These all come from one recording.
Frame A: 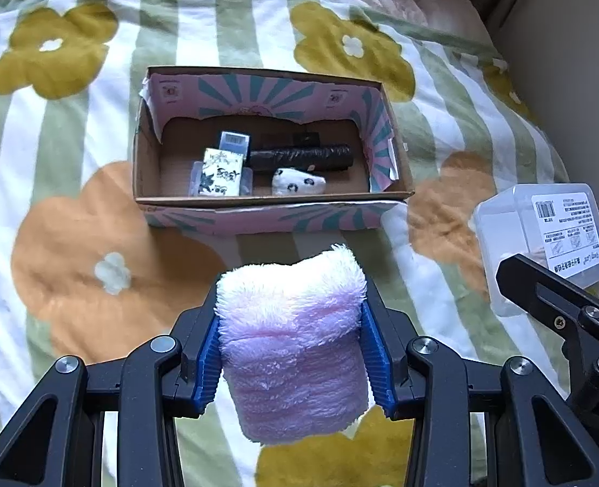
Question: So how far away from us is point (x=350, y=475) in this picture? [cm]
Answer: 30.3 cm.

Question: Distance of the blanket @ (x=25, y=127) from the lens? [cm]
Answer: 33.3 cm.

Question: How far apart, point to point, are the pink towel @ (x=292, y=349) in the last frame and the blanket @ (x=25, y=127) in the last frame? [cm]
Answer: 49.1 cm.

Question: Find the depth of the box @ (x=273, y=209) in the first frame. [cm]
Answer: 36.0 cm.

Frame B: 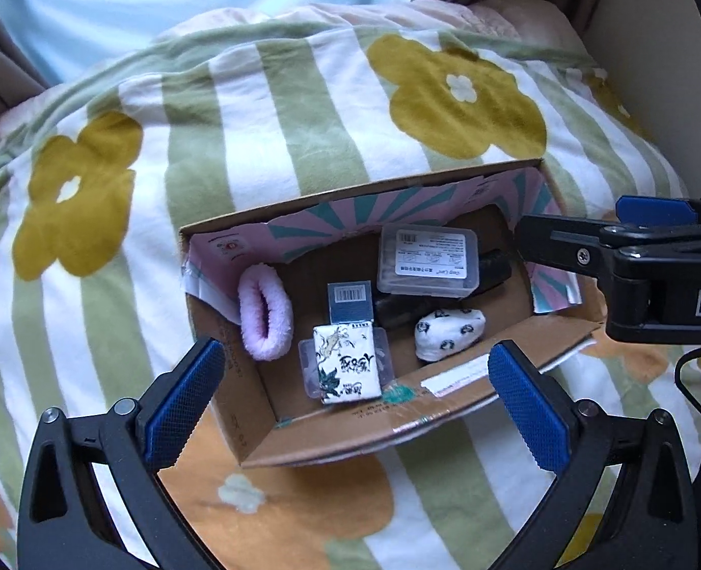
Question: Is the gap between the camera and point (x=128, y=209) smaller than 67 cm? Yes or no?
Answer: Yes.

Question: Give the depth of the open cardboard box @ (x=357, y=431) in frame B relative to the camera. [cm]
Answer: 20.3 cm.

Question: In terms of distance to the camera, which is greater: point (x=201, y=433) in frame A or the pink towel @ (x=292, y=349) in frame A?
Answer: Point (x=201, y=433) in frame A.

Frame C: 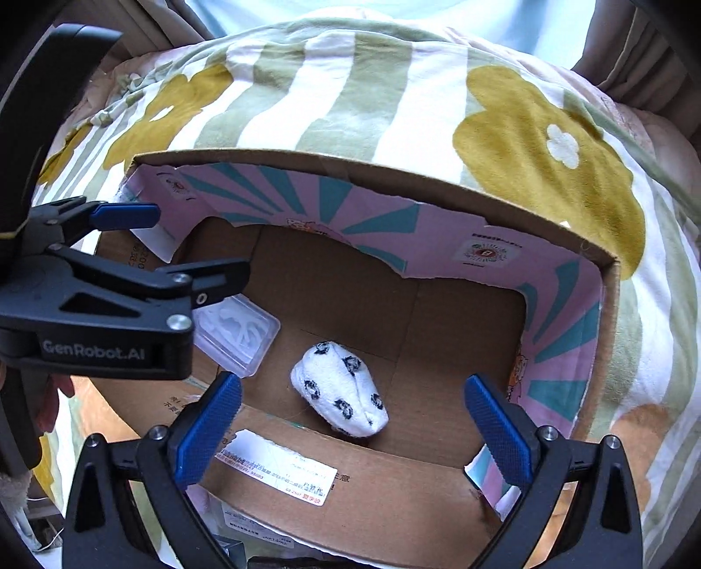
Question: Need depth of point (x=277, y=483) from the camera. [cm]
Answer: 11.6 cm.

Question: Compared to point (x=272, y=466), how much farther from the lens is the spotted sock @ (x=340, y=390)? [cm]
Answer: 2.9 cm.

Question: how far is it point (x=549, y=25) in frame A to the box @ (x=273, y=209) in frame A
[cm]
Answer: 103.6 cm.

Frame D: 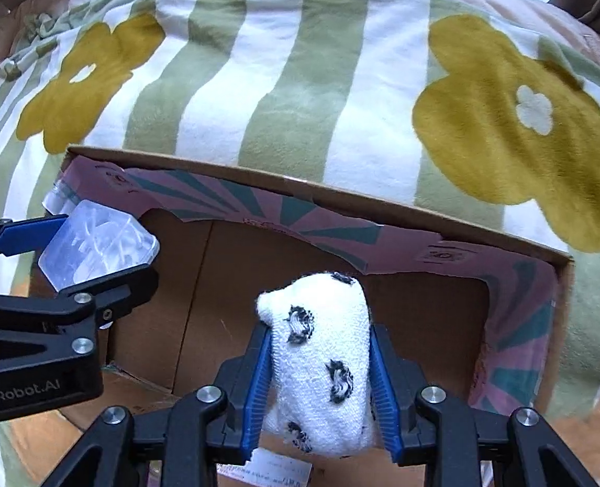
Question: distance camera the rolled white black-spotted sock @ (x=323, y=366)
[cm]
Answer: 9.6 cm.

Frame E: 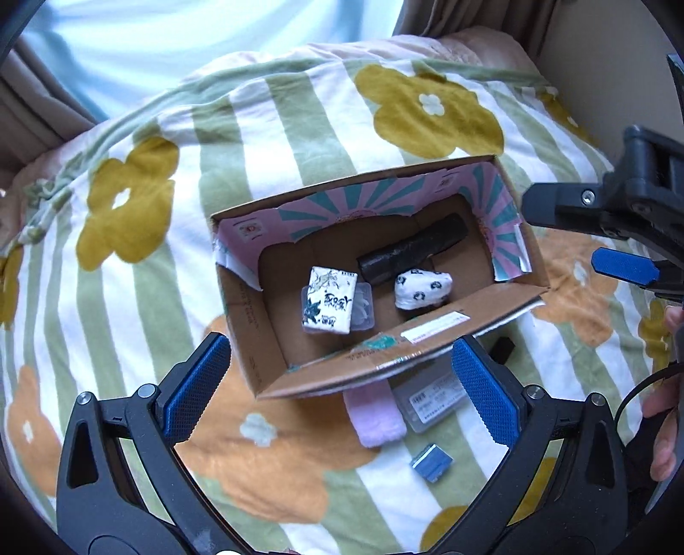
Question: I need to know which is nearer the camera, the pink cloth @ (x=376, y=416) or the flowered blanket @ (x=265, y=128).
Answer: The pink cloth.

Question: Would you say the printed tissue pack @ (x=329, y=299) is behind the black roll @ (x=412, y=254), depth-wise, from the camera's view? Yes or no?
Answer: No.

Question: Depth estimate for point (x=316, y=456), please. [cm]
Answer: 25.1 cm.

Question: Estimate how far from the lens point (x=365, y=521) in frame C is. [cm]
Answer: 10.1 cm.

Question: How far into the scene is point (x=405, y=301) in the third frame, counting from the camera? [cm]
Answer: 18.6 cm.

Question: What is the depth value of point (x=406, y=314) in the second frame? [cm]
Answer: 28.7 cm.

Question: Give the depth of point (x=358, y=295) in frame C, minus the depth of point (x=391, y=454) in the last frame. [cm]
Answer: -6.4 cm.

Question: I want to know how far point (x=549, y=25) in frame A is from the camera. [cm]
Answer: 63.5 cm.

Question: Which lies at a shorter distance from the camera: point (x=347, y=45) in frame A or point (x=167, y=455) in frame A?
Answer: Point (x=167, y=455) in frame A.

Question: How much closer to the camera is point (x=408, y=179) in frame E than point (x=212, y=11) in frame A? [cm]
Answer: 24.3 cm.

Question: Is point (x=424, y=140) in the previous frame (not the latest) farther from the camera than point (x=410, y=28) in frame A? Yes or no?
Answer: No.

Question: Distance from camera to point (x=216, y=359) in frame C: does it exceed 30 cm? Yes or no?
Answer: No.

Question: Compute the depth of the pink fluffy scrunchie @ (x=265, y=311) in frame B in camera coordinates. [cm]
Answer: 25.6 cm.

